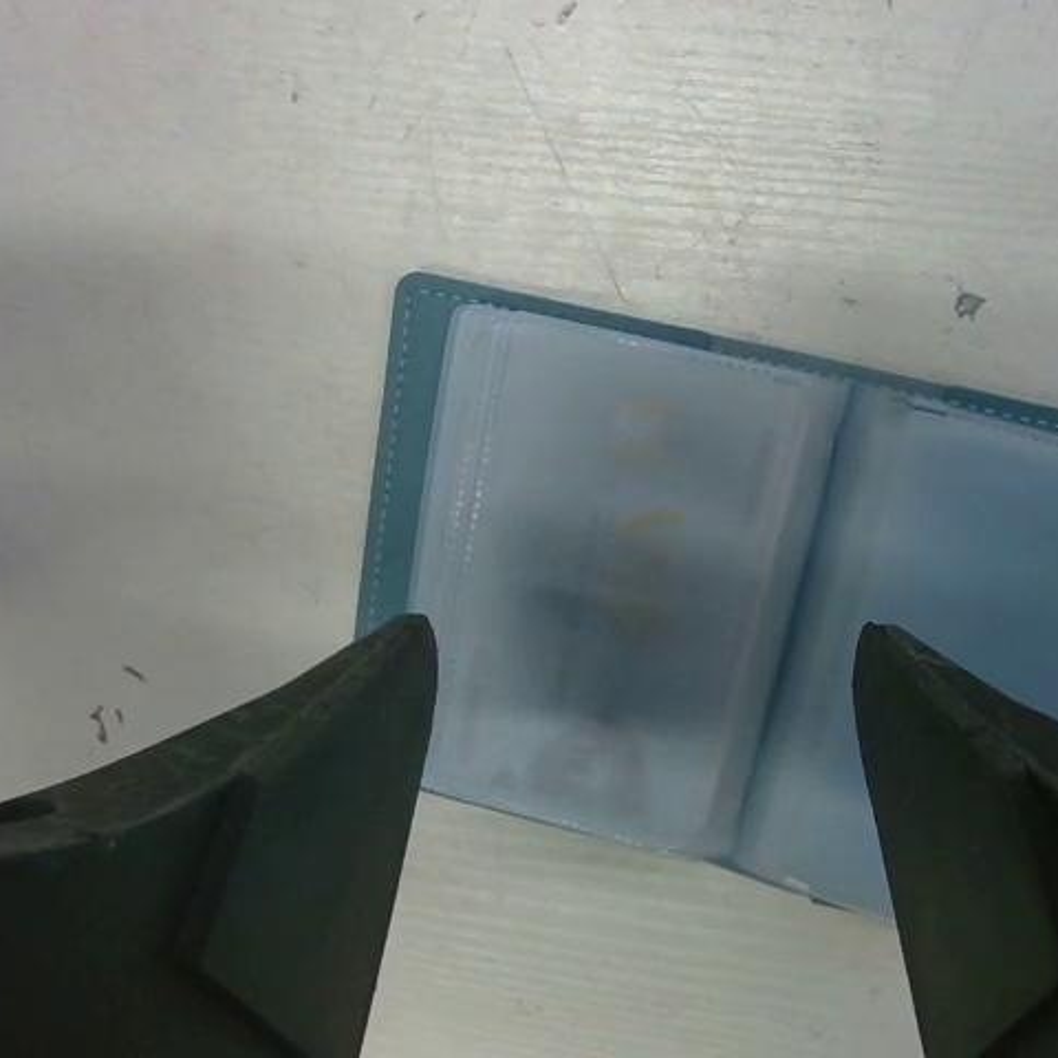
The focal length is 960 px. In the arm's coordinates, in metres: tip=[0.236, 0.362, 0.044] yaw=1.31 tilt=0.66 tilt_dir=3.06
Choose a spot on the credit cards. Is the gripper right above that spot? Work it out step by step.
Credit cards: pixel (649, 519)
Where the gripper would land: (663, 595)
Offset right in the image ≈ -0.002 m
Offset up in the image ≈ 0.014 m
Image right, in the arm's axes = (cos(yaw), sin(yaw)) = (cos(1.31), sin(1.31)) = (0.258, 0.966)
Image up, in the arm's axes = (-sin(yaw), cos(yaw)) = (-0.966, 0.258)
Move = offset right × image right + offset up × image up = -0.002 × (0.258, 0.966) + 0.014 × (-0.966, 0.258) = (-0.014, 0.002) m
Goal = tip + move = (0.236, 0.362) + (-0.014, 0.002) = (0.222, 0.364) m
Distance to move = √((-0.014)² + 0.002²) = 0.014 m
Lined up (within 0.02 m)? 0.014 < 0.02, so yes
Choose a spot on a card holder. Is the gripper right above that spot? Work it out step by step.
Card holder: pixel (814, 605)
Where the gripper would land: (663, 595)
Offset right in the image ≈ 0.028 m
Offset up in the image ≈ -0.001 m
Image right, in the arm's axes = (cos(yaw), sin(yaw)) = (cos(1.31), sin(1.31)) = (0.258, 0.966)
Image up, in the arm's axes = (-sin(yaw), cos(yaw)) = (-0.966, 0.258)
Move = offset right × image right + offset up × image up = 0.028 × (0.258, 0.966) + (-0.001) × (-0.966, 0.258) = (0.008, 0.027) m
Goal = tip + move = (0.236, 0.362) + (0.008, 0.027) = (0.244, 0.389) m
Distance to move = √(0.008² + 0.027²) = 0.028 m
Lined up (within 0.02 m)? 0.028 ≥ 0.02, so no
